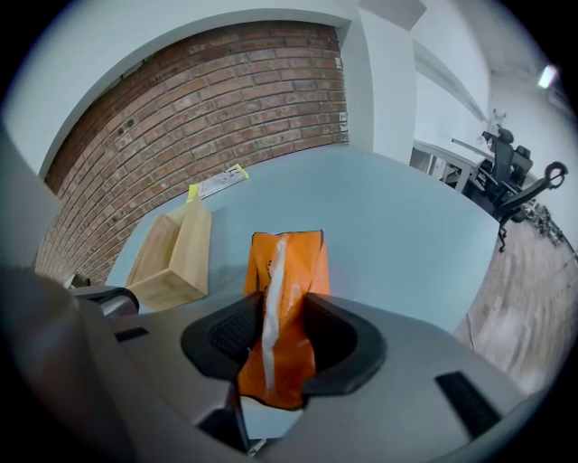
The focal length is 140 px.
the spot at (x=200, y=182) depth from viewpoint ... 60.6 centimeters.
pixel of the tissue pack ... (x=293, y=270)
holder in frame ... Yes.
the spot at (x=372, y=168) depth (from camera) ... 39.9 centimeters.
